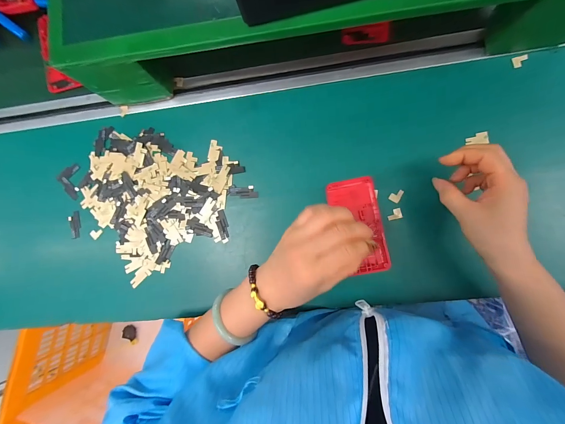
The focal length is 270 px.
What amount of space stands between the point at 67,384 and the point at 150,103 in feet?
3.548

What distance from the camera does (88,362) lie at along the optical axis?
39.80 inches

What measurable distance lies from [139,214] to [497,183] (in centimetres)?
42.7

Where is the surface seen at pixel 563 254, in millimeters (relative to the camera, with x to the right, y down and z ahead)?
(762, 116, 738)

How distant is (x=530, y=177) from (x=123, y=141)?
3.181ft

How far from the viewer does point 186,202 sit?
382 mm

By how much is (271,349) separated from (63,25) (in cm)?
42.6

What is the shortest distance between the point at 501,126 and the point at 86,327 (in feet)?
4.858

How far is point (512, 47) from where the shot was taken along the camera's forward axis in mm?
334

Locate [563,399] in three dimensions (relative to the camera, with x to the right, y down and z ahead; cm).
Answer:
(20.1, 13.4, 19.5)

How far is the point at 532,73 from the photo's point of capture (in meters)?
0.641

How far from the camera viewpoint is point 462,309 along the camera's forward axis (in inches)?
15.00

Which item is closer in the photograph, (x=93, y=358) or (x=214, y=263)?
(x=214, y=263)

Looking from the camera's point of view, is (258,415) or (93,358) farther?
(93,358)

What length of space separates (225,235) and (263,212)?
61 millimetres

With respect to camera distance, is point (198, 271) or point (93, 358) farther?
point (93, 358)

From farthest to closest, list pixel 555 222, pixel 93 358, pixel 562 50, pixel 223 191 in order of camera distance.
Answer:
pixel 93 358 > pixel 555 222 > pixel 562 50 > pixel 223 191

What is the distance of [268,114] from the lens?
436 millimetres

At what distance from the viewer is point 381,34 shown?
366 millimetres

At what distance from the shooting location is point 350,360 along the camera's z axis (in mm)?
220

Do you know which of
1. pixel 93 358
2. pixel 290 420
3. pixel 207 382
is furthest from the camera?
pixel 93 358

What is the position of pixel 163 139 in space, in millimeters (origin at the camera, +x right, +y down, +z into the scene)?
(-174, -105, 395)

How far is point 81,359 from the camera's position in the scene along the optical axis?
38.60 inches
